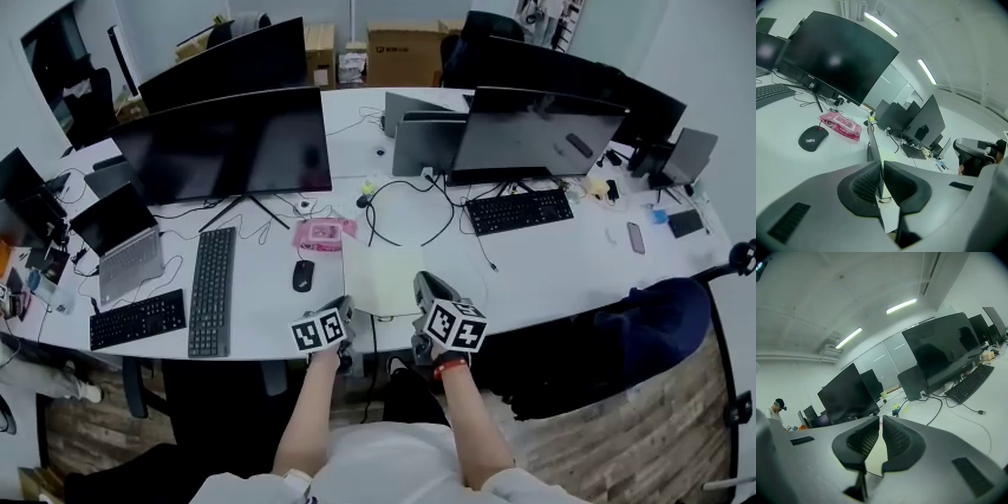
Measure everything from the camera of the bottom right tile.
> Depth to the spot at <870, 407>, please.
0.52m.
> Depth to the spot at <906, 324>, please.
2.80m.
> Depth to the spot at <926, 316>, please.
2.57m.
> Depth to the spot at <924, 380>, please.
0.53m.
> Depth to the spot at <880, 381>, please.
3.24m.
> Depth to the spot at <884, 444>, please.
0.28m.
> Distance of the spot at <847, 330> from the lens?
2.90m.
